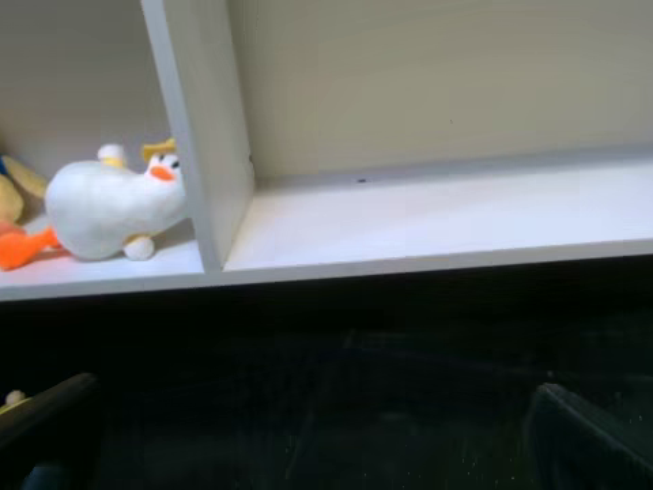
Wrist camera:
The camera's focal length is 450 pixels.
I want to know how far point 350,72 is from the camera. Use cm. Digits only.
43.9

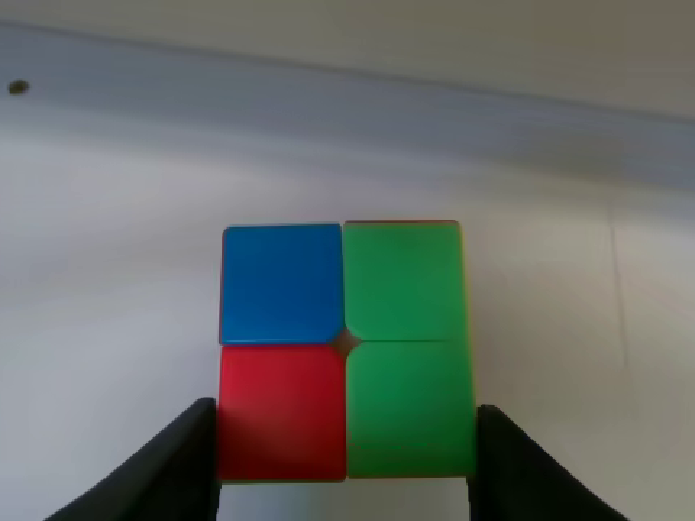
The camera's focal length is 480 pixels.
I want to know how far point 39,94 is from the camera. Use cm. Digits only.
20.6

